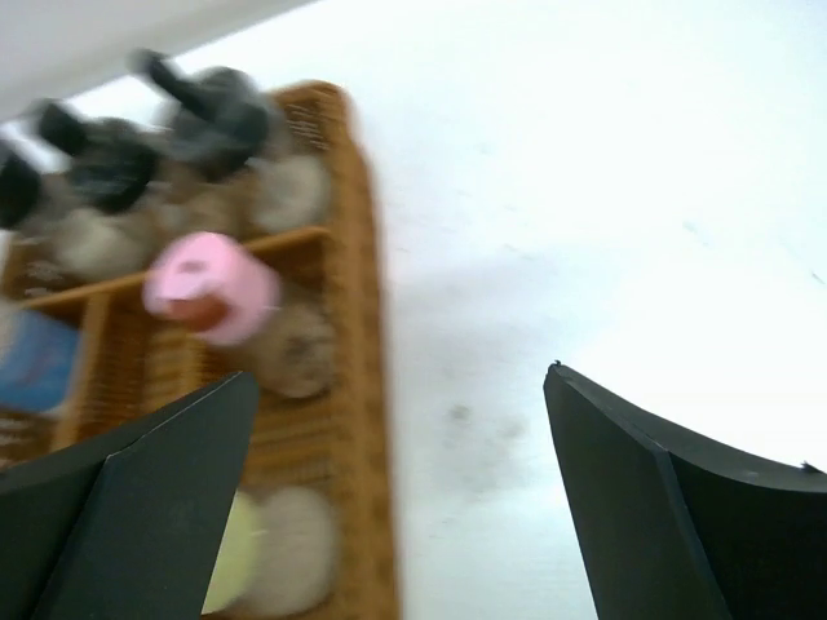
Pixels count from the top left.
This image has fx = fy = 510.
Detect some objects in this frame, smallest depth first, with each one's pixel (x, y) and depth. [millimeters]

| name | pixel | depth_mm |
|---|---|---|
| clear plastic jar | [235, 142] | 271 |
| pink capped bottle | [272, 327] | 272 |
| clear plastic jar | [123, 217] | 311 |
| black capped bottle | [32, 204] | 319 |
| clear plastic jar | [34, 207] | 321 |
| brown plastic basket | [131, 363] | 345 |
| brown plastic basket | [23, 277] | 380 |

